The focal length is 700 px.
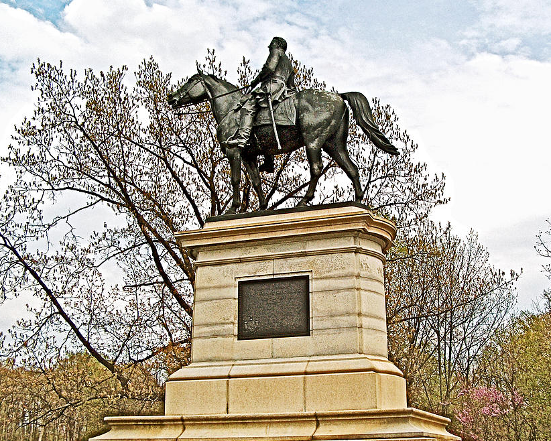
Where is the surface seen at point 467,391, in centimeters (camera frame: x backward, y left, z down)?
(-2928, -801, 714)

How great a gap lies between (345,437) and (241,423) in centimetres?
160

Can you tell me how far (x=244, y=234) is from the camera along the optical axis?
1132cm

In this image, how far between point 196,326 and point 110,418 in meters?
1.93

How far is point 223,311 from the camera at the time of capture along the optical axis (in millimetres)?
11063

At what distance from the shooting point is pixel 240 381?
406 inches

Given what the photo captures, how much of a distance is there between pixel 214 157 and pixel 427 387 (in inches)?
545

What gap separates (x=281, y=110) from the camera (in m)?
12.3

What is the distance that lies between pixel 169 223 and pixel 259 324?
8979 millimetres

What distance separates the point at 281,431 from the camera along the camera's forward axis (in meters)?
9.33

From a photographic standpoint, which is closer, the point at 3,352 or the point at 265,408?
the point at 265,408

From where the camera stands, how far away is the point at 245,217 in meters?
11.9

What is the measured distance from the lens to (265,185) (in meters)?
20.6

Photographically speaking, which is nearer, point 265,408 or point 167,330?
point 265,408

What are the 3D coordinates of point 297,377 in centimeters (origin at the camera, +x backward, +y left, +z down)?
(-1006, -31, 226)

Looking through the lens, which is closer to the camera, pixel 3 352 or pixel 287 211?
pixel 287 211

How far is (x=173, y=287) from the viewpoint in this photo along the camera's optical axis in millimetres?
19233

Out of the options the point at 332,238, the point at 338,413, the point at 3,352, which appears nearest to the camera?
the point at 338,413

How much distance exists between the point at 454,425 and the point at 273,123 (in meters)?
17.1

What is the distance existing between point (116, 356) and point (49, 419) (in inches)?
100

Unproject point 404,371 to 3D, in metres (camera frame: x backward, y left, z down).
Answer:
(-20.17, -3.71, 4.35)

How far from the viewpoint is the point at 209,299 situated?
36.9ft

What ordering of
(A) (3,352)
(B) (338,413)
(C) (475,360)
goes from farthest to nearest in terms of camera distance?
(C) (475,360) > (A) (3,352) > (B) (338,413)
